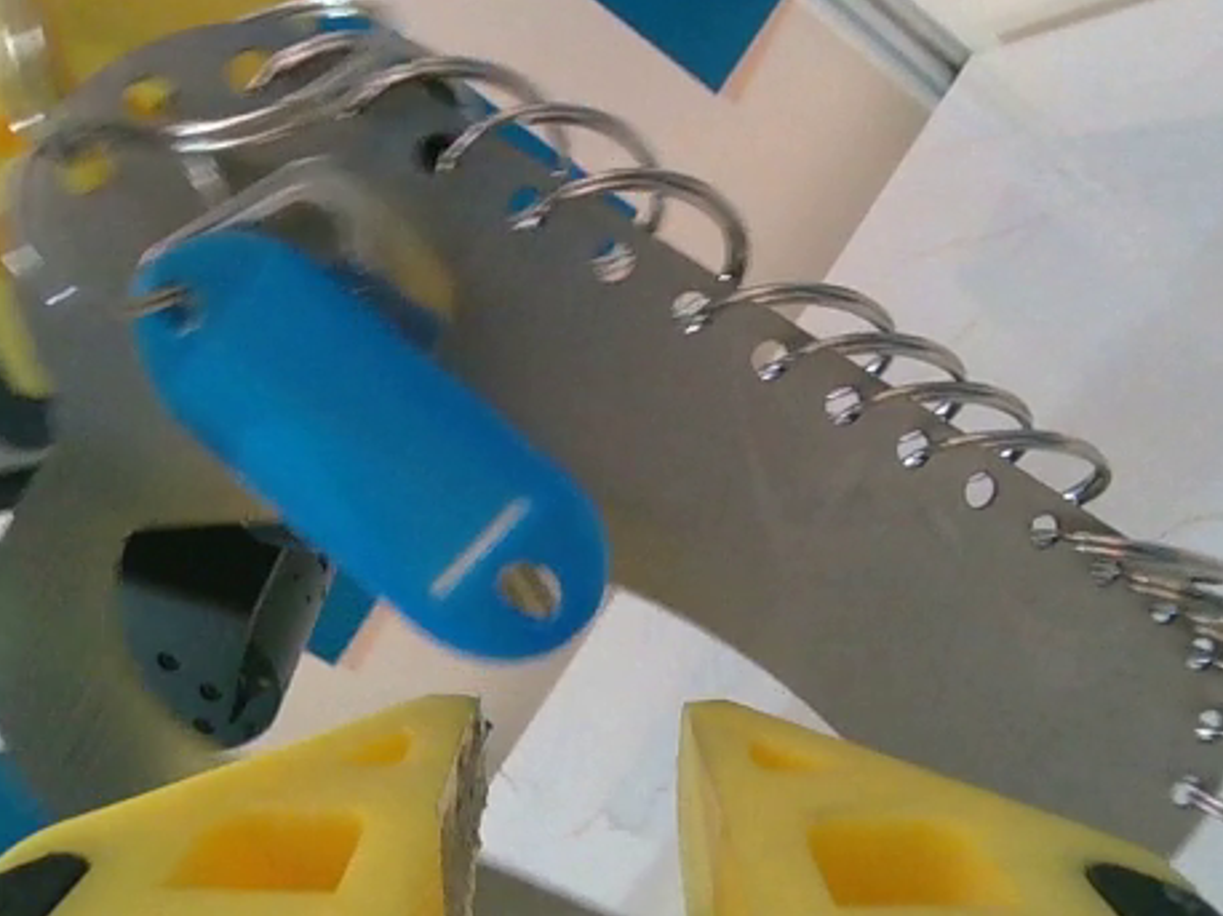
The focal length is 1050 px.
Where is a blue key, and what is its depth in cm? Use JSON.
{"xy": [372, 447], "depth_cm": 8.9}
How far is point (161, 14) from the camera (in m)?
0.103
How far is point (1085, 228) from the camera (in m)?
0.530
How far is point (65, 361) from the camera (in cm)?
9.6
